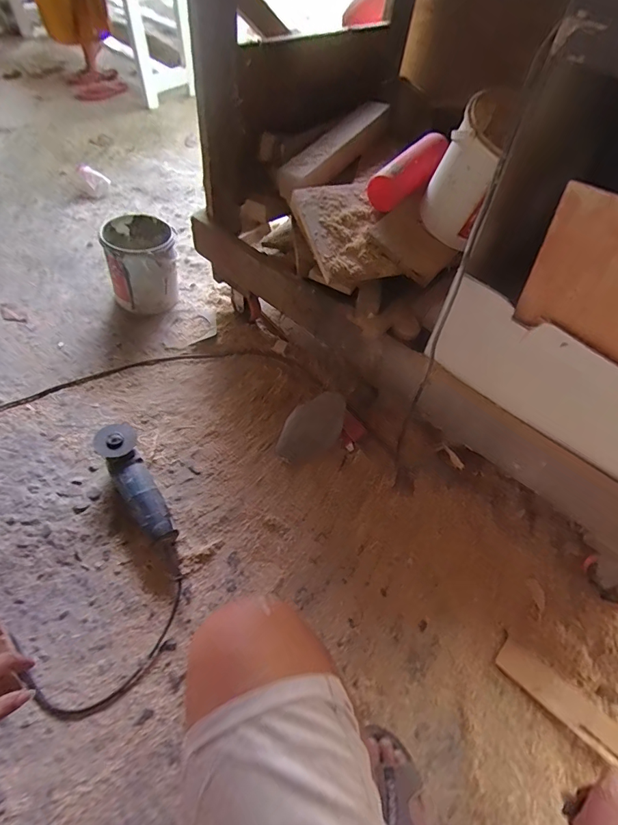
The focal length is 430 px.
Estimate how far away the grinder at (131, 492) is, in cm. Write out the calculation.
Edges: (105, 426), (181, 576)
Physical size ≈ 32.4 cm
Size in pixels = √((181 − 105)² + (576 − 426)²) = 168 px
Depth = focal length × physical size ÷ size in pixels = 430 × 32.4 ÷ 168 = 82.9 cm
